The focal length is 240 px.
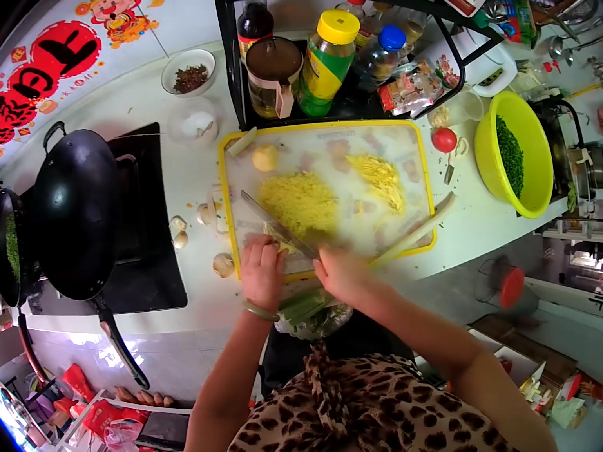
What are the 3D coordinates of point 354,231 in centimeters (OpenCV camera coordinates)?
(10.3, 1.0, 46.3)

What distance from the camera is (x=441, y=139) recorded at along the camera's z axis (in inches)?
18.63

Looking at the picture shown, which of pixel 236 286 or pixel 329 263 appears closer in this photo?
pixel 329 263

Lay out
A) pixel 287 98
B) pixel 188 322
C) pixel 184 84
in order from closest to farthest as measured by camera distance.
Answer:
pixel 287 98 < pixel 184 84 < pixel 188 322

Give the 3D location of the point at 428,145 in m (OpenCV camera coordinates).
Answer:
(0.305, -0.197, 0.501)

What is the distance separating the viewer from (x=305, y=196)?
1.395 feet

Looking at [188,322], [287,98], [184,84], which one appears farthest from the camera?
[188,322]

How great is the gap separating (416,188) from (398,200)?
74 mm

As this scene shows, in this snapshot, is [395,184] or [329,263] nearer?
[329,263]

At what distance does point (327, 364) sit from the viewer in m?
0.287

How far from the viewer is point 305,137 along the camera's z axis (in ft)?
1.480

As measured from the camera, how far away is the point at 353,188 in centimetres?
46.4

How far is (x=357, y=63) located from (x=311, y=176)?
230 mm

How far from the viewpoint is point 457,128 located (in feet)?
1.663

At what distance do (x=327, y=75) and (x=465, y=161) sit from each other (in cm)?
44.7

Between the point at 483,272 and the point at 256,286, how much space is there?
72.07 inches

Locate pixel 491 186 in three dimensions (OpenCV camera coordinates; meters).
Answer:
(0.508, -0.107, 0.489)

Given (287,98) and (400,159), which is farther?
(400,159)

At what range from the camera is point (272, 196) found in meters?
0.424

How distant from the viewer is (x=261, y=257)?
1.265 feet

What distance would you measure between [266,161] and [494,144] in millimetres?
499

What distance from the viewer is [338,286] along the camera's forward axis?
13.90 inches

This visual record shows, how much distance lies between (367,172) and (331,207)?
101 millimetres
